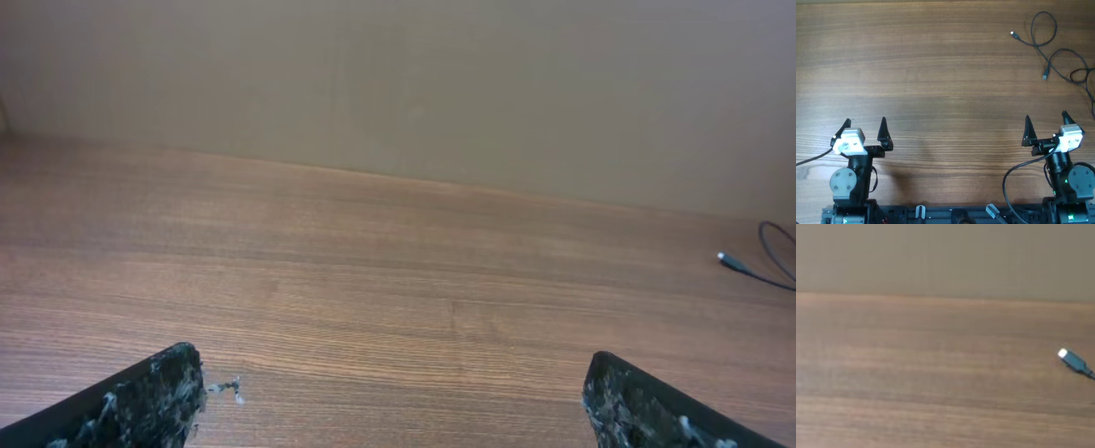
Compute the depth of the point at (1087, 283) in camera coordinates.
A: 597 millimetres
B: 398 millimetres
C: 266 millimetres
A
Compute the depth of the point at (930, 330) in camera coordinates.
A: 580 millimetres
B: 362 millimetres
A
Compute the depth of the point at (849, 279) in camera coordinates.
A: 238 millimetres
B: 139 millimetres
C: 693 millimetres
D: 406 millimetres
C
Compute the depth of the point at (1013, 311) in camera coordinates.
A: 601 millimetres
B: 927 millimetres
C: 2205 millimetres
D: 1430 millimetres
A
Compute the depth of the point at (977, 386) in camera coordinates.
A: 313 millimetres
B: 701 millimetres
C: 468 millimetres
C
